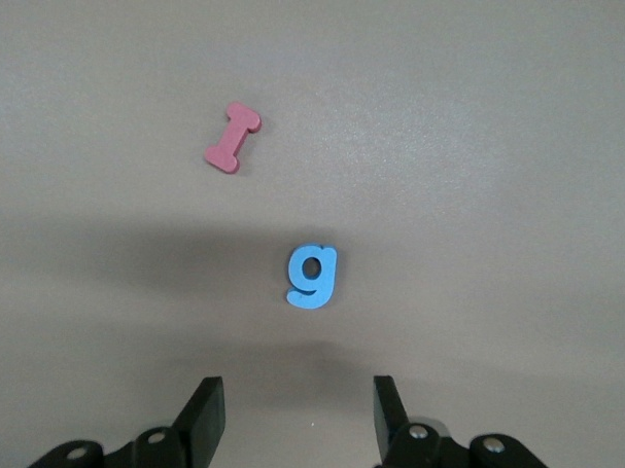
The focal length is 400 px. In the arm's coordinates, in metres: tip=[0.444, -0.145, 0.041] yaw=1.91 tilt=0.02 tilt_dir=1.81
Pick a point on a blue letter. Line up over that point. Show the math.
Blue letter: at (312, 292)
Where the gripper would land: (301, 350)
Error right in the image ~ 0.007 m
Error up in the image ~ 0.032 m
Image right, in the arm's axes = (cos(yaw), sin(yaw)) = (cos(1.91), sin(1.91)) = (-0.333, 0.943)
Image up, in the arm's axes = (-sin(yaw), cos(yaw)) = (-0.943, -0.333)
Move = error right * image right + error up * image up = 0.007 * (-0.333, 0.943) + 0.032 * (-0.943, -0.333) = (-0.033, -0.004) m
Goal = tip + move = (0.444, -0.145) + (-0.033, -0.004) = (0.411, -0.149) m
Length of the move = sqrt((-0.033)**2 + (-0.004)**2) = 0.033 m
Already lined up (within 0.02 m)? 0.033 >= 0.02, so no
